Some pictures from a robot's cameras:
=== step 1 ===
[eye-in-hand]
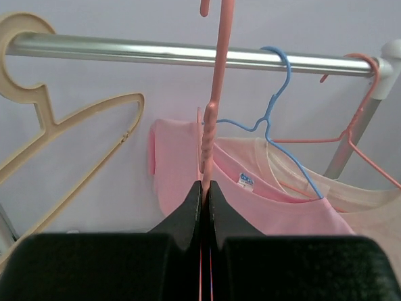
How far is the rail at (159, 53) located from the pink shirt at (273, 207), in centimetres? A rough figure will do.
23 cm
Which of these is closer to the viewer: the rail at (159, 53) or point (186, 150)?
the rail at (159, 53)
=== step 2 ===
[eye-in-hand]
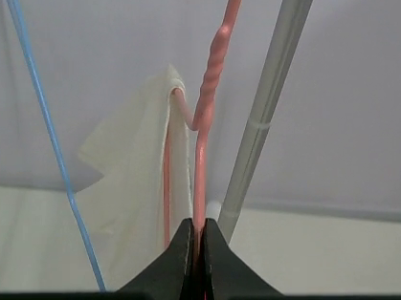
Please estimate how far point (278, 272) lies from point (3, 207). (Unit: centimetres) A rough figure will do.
53 cm
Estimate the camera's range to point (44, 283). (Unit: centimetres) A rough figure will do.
59 cm
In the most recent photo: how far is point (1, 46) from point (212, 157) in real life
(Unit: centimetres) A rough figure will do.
37 cm
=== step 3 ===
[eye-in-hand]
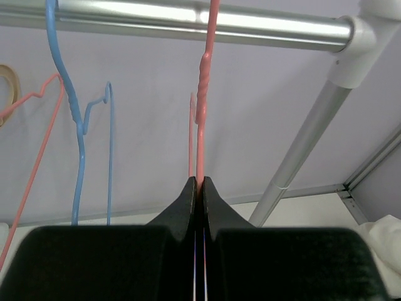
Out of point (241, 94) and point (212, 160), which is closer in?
point (241, 94)
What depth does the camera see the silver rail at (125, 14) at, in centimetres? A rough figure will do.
12 cm
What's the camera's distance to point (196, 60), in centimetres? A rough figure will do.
39 cm
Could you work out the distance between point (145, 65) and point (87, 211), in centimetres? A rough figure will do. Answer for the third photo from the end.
42 cm
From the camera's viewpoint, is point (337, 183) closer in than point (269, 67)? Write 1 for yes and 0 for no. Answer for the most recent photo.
0
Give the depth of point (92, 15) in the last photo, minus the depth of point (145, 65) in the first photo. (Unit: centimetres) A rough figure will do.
-35 cm
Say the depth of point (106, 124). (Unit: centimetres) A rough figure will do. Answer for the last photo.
44 cm
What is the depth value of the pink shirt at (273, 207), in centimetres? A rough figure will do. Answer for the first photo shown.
34 cm
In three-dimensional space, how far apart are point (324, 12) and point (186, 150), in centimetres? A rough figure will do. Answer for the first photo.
37 cm
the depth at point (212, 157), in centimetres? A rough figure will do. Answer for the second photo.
70 cm
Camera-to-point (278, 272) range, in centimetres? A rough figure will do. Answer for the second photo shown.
68 cm
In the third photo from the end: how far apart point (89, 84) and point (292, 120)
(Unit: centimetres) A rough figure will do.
43 cm
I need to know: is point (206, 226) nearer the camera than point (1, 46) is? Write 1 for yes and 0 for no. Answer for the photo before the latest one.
1
